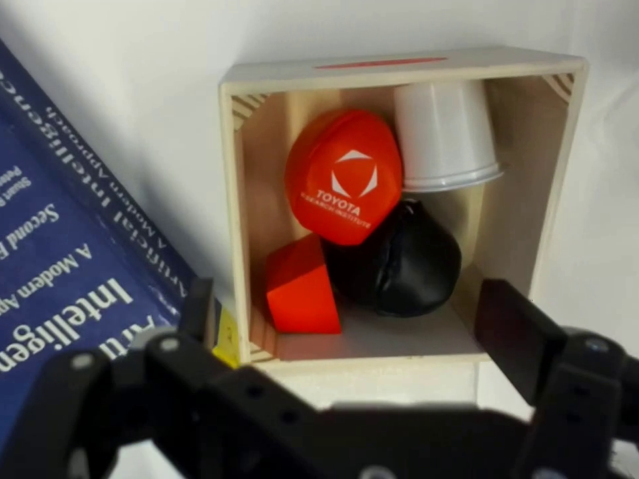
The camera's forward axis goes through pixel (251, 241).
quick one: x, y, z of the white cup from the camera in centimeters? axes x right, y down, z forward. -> 8.1, -4.4, 20.6
